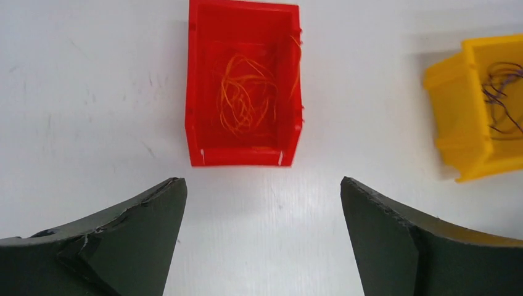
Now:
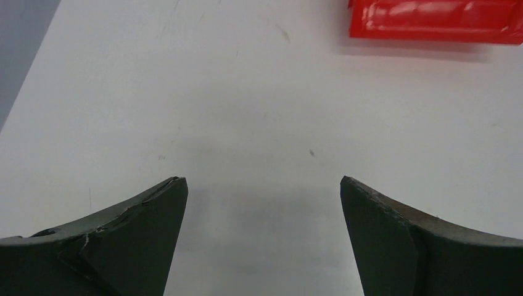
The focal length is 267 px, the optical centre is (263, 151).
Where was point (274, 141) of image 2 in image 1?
hidden
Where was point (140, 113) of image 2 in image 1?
[43, 228]
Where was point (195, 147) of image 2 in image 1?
hidden
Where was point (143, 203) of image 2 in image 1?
on the gripper
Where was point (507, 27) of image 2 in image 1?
[280, 162]
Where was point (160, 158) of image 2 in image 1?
hidden
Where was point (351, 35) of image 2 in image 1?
[193, 165]
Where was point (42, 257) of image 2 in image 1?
on the gripper
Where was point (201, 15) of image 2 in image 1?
[74, 132]
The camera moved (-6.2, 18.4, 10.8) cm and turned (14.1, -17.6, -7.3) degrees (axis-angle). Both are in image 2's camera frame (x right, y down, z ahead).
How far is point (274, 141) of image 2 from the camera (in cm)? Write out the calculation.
Match in image 1: hidden, so can't triangulate
Estimated depth ~ 21.8 cm
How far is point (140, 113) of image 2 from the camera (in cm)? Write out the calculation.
Match in image 1: (43, 228)
Lens distortion: small
With the camera's turn undone = (43, 228) rotated by (-14.1, 17.6, 7.3) degrees = (134, 262)
Parallax in y = 262 - 113 = 149 px
Pixels from centre = 262 - 151 = 111 px
Depth = (focal length * move down - pixels from centre * move ahead) / parallax = (267 * 18.4 - 111 * 10.8) / 149 = (4912.8 - 1198.8) / 149 = 3714 / 149 = 24.9 cm
